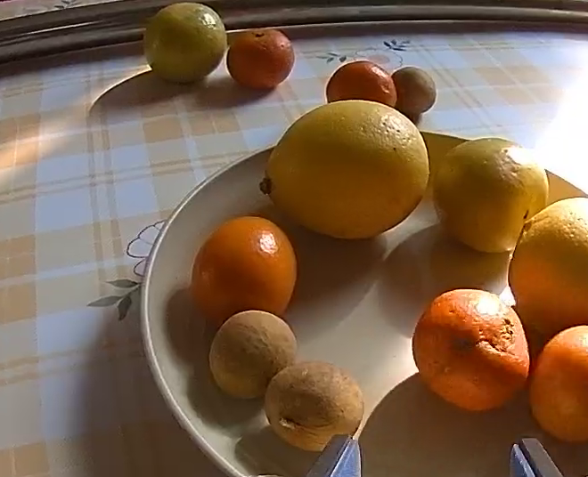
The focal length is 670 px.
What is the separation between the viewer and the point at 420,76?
1.144 feet

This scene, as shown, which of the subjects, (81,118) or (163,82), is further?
(163,82)

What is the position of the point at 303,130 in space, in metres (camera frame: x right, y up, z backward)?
(0.003, 0.041, -0.250)

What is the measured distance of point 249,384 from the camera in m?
0.199

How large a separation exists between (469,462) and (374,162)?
11.1 centimetres

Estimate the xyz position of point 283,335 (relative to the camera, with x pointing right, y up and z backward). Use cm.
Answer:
(-0.3, -3.0, -20.5)

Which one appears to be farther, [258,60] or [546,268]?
[258,60]

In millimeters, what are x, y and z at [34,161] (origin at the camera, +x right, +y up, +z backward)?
(-131, 39, -315)

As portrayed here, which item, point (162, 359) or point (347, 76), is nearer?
point (162, 359)

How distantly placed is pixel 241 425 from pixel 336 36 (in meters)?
0.308

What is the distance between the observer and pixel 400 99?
35.1cm

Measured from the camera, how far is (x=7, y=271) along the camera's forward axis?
25.8 cm

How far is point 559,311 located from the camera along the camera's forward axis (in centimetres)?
20.9

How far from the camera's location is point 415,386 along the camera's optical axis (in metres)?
0.218

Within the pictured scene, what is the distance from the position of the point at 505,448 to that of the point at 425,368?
3.8cm

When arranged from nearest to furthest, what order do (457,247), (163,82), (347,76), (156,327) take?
(156,327), (457,247), (347,76), (163,82)

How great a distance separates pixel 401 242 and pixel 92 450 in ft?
0.482

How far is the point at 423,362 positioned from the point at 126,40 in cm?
30.2

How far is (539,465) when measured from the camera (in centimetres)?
11.6

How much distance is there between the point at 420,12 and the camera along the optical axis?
451 mm

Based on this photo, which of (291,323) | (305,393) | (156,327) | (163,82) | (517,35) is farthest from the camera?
(517,35)

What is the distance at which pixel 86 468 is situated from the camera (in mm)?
195

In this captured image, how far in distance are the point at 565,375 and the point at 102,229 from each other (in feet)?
0.638
